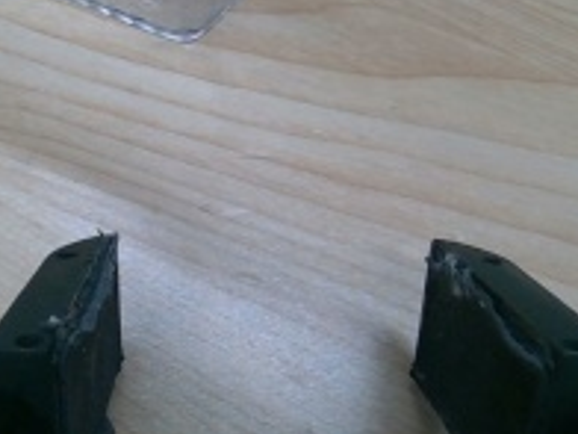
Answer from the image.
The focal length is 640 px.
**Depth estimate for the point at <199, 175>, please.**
128 mm.

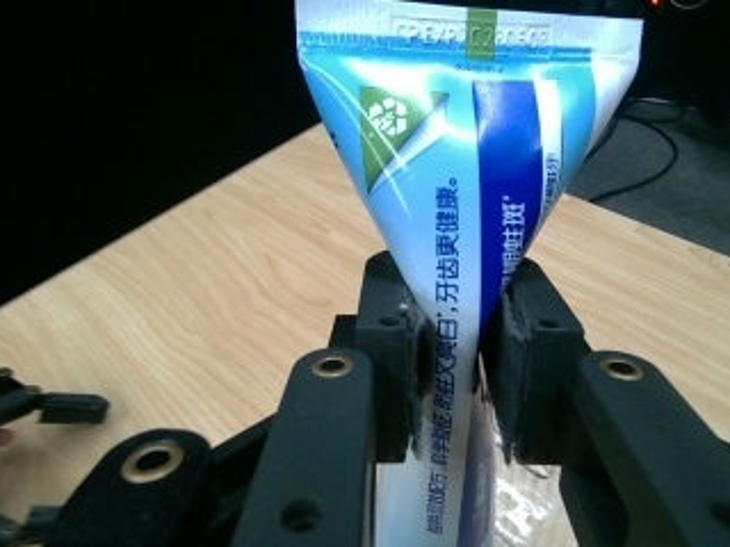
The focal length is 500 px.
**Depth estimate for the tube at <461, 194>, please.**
79 mm.

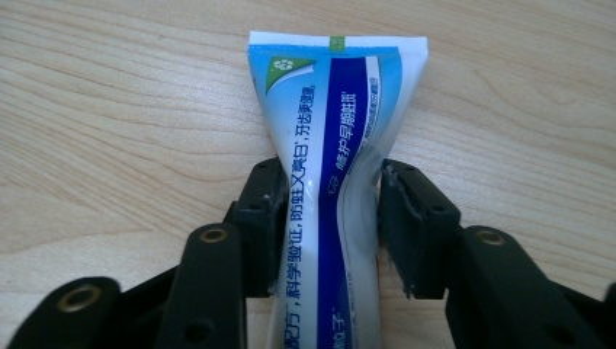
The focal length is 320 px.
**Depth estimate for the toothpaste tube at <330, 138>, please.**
82 mm.

